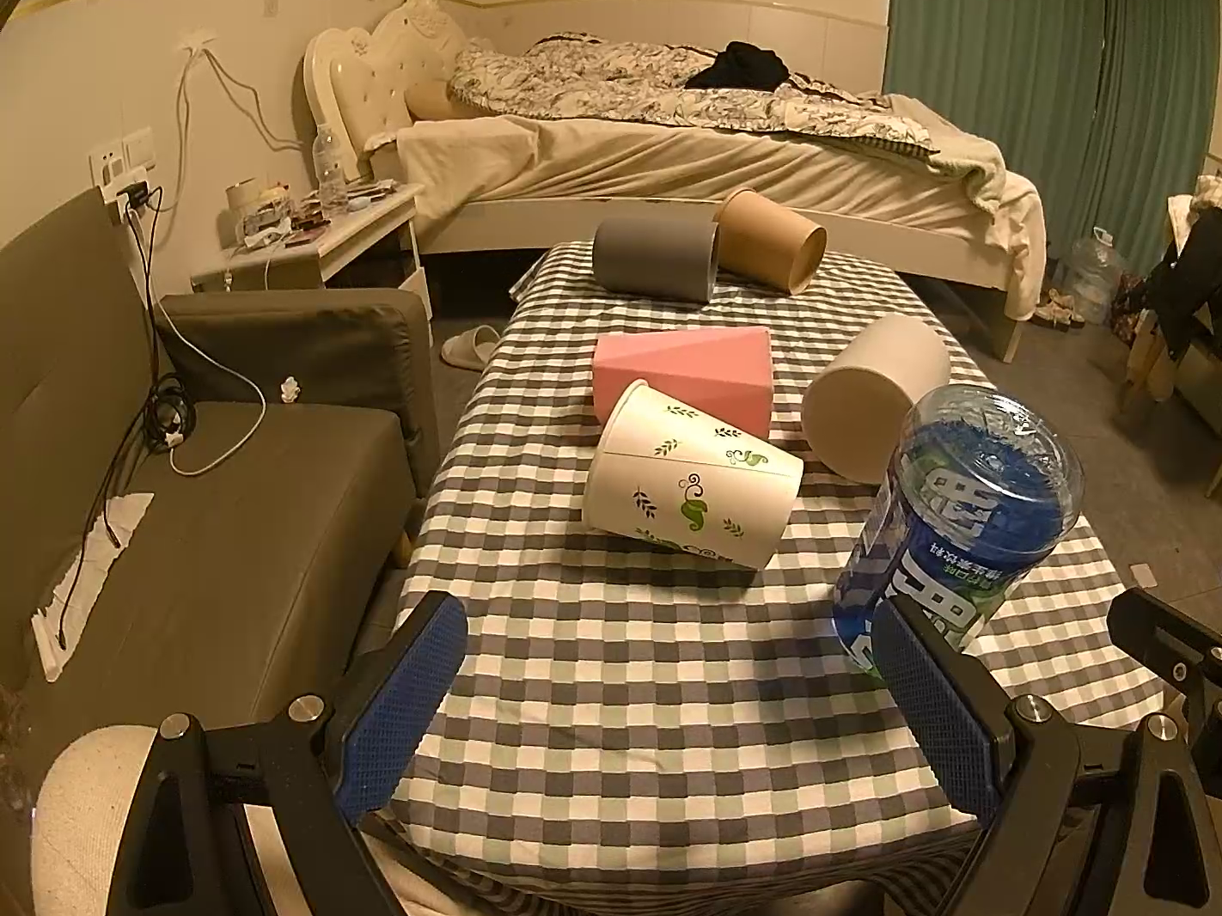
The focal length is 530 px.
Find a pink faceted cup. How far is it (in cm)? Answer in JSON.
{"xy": [687, 372], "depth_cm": 26.8}
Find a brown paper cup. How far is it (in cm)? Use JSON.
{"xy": [770, 241], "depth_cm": 43.2}
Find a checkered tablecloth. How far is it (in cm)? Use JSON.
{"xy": [652, 688], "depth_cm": 18.9}
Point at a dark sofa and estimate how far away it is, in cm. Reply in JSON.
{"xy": [241, 516], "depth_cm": 47.8}
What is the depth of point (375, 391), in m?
0.65
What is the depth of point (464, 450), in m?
0.28
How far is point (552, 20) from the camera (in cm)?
193.7
